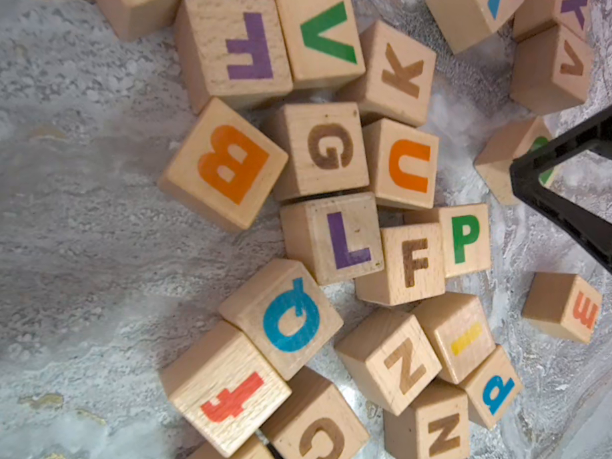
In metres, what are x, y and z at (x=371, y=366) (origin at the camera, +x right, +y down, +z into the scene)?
(0.027, 0.052, 0.175)

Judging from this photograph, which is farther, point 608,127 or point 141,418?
point 141,418

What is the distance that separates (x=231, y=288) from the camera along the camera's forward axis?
18.7 centimetres

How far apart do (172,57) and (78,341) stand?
0.323ft

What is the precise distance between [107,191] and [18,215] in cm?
2.5

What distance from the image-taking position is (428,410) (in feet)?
0.607

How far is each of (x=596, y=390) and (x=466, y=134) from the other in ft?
0.647

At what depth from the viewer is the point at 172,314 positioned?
0.586 ft

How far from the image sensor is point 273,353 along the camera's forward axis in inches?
6.33

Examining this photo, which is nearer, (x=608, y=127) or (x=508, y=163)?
(x=608, y=127)

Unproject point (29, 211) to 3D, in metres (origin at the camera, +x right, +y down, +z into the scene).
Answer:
(-0.085, -0.004, 0.166)

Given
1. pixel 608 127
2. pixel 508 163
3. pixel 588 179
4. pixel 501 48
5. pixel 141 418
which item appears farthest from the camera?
pixel 588 179

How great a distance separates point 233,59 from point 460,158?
128 millimetres

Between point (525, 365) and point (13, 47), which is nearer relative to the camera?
point (13, 47)

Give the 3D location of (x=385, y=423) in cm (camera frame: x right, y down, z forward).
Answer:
(3.9, 8.8, 20.8)

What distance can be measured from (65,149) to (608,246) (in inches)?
7.61

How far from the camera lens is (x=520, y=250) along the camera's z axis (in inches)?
9.81

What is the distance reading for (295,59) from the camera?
16.8 cm

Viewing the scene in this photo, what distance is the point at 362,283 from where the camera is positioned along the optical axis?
0.198m

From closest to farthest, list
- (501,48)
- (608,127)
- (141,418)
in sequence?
(608,127), (141,418), (501,48)

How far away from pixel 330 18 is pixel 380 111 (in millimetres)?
35

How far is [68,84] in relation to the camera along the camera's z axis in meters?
0.171

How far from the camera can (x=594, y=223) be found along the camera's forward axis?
0.165 meters
